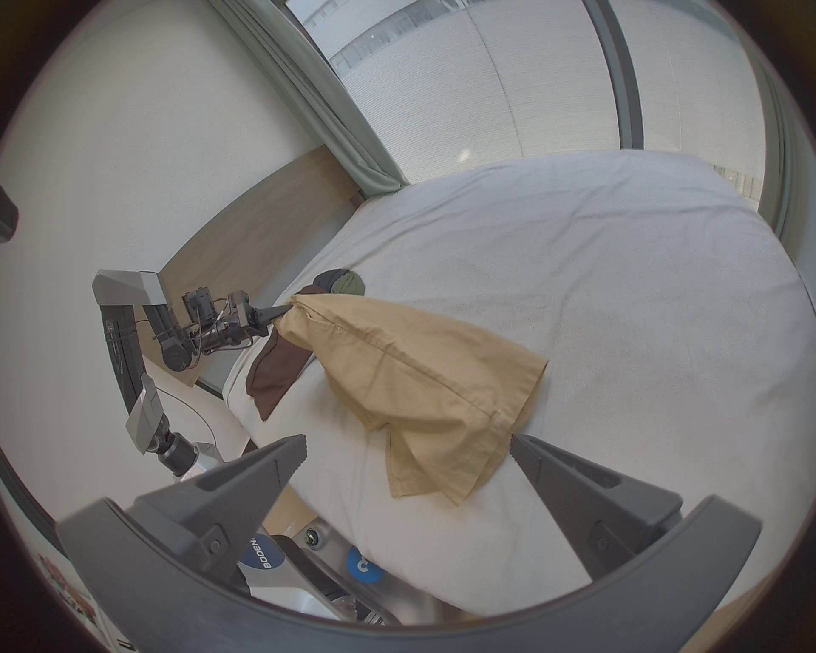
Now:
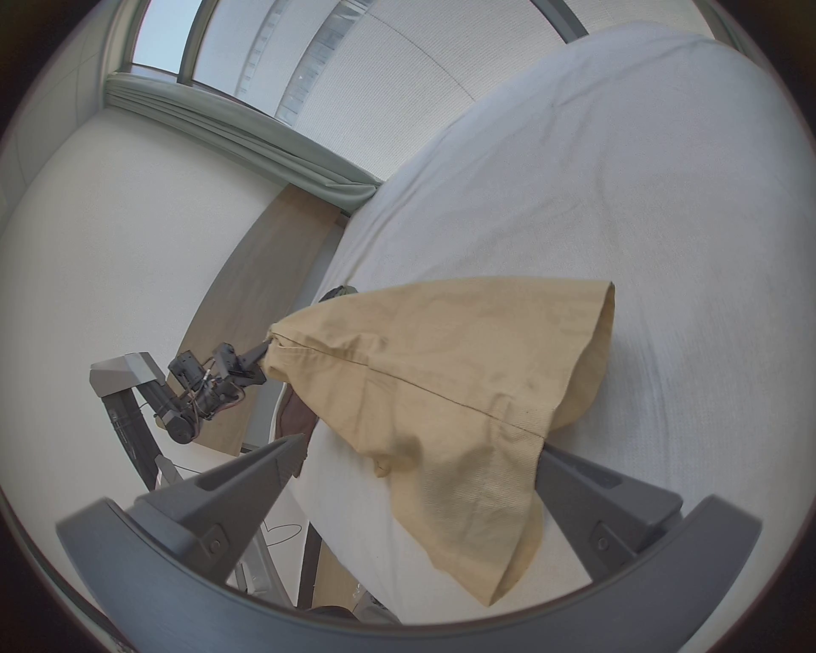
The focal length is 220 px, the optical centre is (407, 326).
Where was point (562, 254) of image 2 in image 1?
[523, 332]
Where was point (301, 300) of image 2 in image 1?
[296, 259]
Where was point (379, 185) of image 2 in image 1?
[404, 185]
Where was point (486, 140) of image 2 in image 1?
[513, 210]
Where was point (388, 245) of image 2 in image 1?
[402, 256]
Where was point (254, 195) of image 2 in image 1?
[288, 142]
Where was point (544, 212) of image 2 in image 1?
[525, 300]
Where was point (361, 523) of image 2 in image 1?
[335, 464]
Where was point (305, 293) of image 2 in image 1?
[301, 254]
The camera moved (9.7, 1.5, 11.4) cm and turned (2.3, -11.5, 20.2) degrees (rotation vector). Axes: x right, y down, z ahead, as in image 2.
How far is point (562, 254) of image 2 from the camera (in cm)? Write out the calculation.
Same point in image 1: (523, 332)
Lens distortion: too large to triangulate
Estimated depth ~ 17.8 cm
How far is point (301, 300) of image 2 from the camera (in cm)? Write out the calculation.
Same point in image 1: (296, 259)
Lens distortion: too large to triangulate
Estimated depth ~ 107.5 cm
